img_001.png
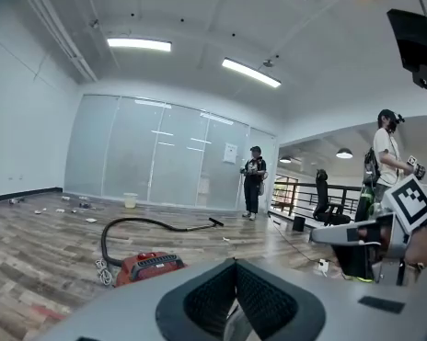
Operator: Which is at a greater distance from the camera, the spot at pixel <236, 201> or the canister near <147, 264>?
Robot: the spot at pixel <236, 201>
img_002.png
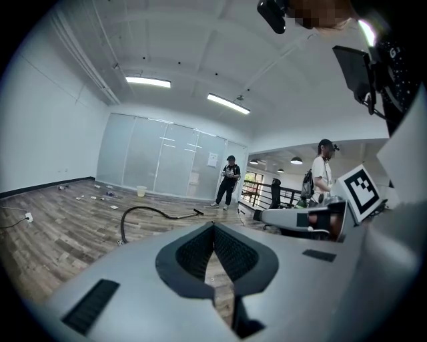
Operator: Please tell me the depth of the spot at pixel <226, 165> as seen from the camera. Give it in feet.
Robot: 11.3 feet
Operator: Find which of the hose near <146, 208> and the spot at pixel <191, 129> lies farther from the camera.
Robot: the spot at pixel <191, 129>
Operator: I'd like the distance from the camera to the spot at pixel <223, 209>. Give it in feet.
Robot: 9.7 feet
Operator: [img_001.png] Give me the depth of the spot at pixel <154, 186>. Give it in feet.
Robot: 10.2 feet
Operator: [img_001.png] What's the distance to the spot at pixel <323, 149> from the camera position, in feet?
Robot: 13.0 feet
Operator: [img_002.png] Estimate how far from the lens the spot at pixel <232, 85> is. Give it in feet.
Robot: 8.1 feet
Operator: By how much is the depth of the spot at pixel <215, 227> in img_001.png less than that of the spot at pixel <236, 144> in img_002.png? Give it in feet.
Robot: 5.9 feet
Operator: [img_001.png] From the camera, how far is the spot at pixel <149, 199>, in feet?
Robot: 10.1 feet
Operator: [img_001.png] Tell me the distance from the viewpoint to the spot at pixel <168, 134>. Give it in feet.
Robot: 10.5 feet
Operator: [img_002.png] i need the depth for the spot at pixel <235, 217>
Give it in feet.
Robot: 8.0 feet
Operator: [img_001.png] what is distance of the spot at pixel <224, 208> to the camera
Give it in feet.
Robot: 11.3 feet
